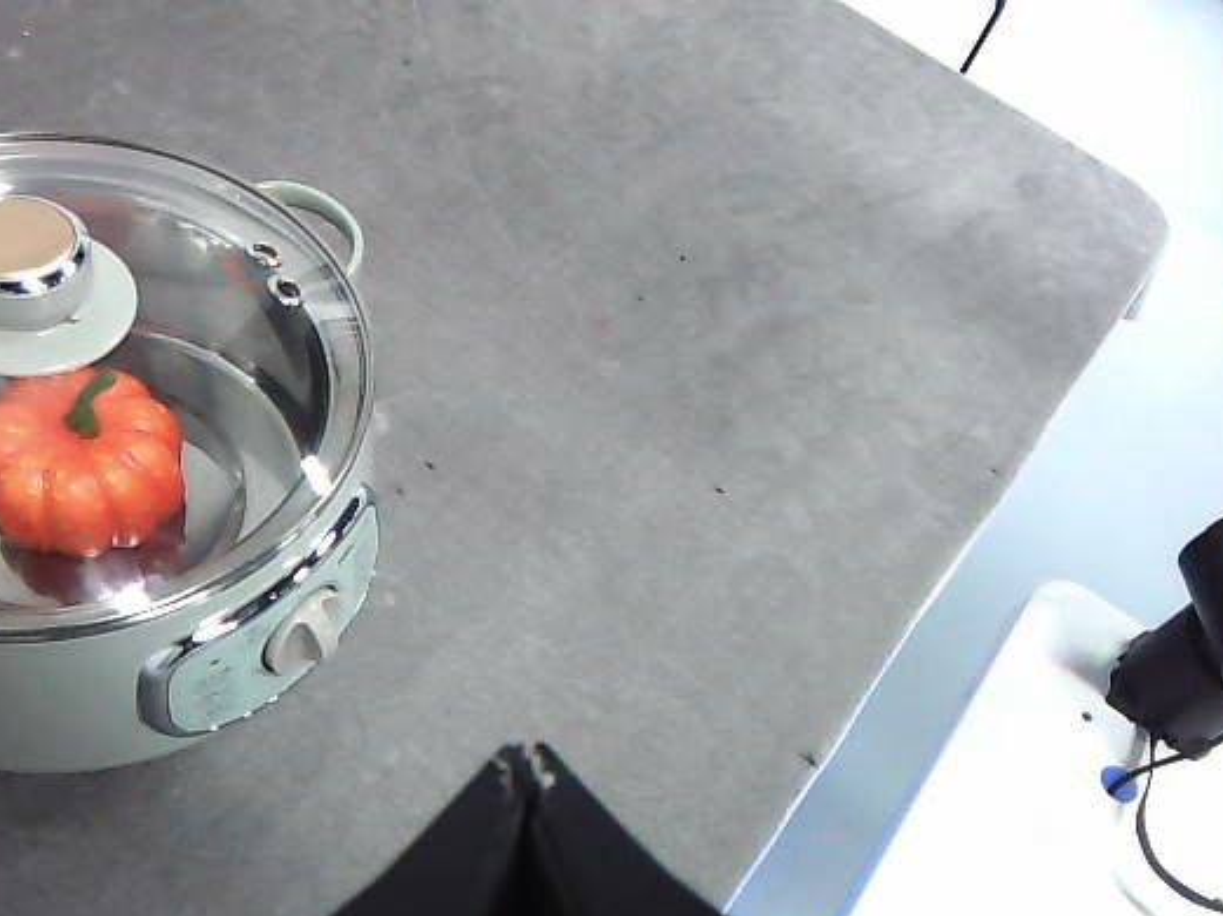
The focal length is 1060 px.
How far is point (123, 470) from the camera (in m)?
0.403
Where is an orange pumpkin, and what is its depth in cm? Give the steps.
Location: (71, 456)
Opposite edges: (70, 372), (79, 555)
Size in the image = √((79 − 70)² + (555 − 372)²) = 183 px
Real size ≈ 7.0 cm
Distance from the camera = focal length × real size ÷ size in the image = 1060 × 7.0 ÷ 183 = 40.5 cm
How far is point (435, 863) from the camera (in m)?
0.098
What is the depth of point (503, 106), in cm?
74.7
